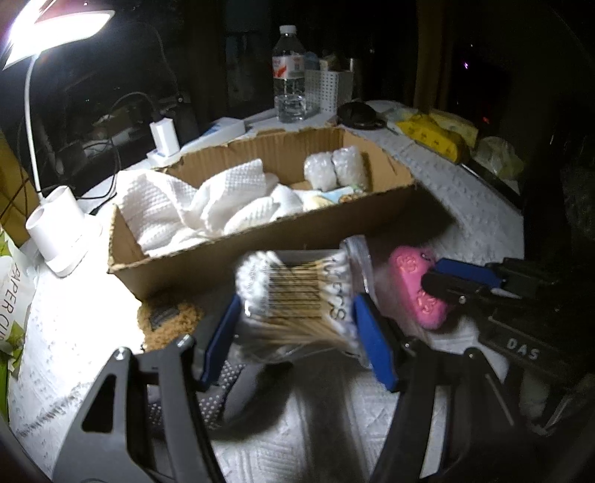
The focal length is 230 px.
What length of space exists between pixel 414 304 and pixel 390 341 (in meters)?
0.094

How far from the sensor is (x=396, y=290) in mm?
180

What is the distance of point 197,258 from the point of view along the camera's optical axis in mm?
134

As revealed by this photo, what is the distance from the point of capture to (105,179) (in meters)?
0.296

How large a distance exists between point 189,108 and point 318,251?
34.0cm

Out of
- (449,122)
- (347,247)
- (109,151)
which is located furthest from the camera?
(449,122)

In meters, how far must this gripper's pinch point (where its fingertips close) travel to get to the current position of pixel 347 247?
0.048

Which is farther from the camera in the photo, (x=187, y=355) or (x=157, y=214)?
(x=157, y=214)

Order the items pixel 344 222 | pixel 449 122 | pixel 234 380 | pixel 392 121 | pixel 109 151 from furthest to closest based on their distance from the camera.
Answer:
1. pixel 392 121
2. pixel 449 122
3. pixel 109 151
4. pixel 344 222
5. pixel 234 380

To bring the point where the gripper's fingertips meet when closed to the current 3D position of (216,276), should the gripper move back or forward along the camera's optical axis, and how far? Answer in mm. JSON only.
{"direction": "forward", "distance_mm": 31}

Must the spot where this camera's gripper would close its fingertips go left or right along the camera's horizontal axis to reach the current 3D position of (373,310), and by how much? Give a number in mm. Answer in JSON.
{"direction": "right", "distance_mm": 37}

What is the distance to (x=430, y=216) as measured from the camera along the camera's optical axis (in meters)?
0.249

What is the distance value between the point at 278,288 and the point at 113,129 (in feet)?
1.277

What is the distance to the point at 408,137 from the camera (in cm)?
41.9

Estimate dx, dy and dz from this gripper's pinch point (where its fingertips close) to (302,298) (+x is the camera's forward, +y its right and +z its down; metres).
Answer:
(-0.016, 0.004, -0.004)

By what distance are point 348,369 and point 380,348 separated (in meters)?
0.079

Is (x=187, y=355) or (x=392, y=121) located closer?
(x=187, y=355)

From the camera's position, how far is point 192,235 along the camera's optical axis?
0.666 ft

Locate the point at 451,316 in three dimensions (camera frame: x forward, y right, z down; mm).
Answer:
(161, 140, 70)

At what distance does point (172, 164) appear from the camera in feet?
0.658

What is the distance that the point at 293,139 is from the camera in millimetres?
242

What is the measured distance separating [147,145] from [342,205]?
380 millimetres

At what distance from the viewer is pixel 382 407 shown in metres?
0.117

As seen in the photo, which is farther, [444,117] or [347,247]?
[444,117]

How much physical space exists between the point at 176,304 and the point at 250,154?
17.2cm

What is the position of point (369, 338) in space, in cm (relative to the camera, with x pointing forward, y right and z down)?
(9.2, 3.3, 4.5)

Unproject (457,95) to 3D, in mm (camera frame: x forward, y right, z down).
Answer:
(1144, 1239, -1102)
